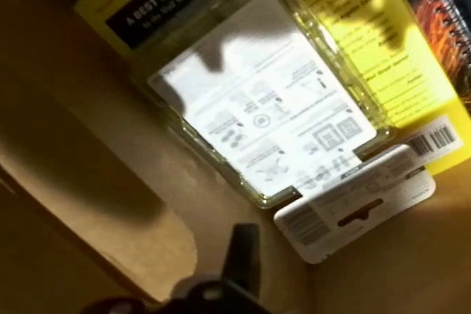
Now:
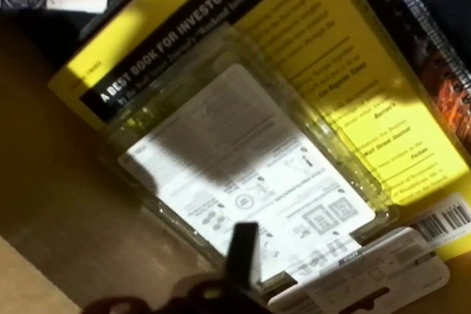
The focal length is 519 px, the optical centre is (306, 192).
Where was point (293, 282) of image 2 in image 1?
[299, 196]
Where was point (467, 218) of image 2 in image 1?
[451, 138]
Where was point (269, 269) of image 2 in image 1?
[278, 184]
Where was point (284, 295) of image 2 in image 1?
[289, 208]
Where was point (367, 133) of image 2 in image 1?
[371, 59]
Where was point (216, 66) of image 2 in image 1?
out of view
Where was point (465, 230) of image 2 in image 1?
[449, 149]
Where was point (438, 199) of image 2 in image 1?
[428, 121]
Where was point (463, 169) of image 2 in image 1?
[451, 95]
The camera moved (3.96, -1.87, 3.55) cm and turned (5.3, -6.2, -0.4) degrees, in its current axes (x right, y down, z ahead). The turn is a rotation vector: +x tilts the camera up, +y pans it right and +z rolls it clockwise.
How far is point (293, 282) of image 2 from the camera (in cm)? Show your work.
Match in image 1: (299, 196)
Lens distortion: small
Corrected for the turn = (299, 196) rotated by (-5.3, 6.2, 0.4) degrees = (355, 245)
Parallax in x = 355 - 293 = 62 px
Pixels from centre = 355 - 306 = 49 px
Depth = (focal length × move right - pixels from centre × move ahead) / parallax = (519 × 3.96 - 49 × 3.55) / 62 = (2055.24 - 173.95) / 62 = 1881.29 / 62 = 30.3 cm
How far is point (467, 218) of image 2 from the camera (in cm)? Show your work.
Match in image 1: (451, 138)
Lens distortion: small
Corrected for the turn = (451, 138) rotated by (-5.3, 6.2, 0.4) degrees = (513, 186)
Parallax in x = 513 - 467 = 46 px
Pixels from centre = 513 - 306 = 207 px
Depth = (focal length × move right - pixels from centre × move ahead) / parallax = (519 × 3.96 - 207 × 3.55) / 46 = (2055.24 - 734.85) / 46 = 1320.39 / 46 = 28.7 cm
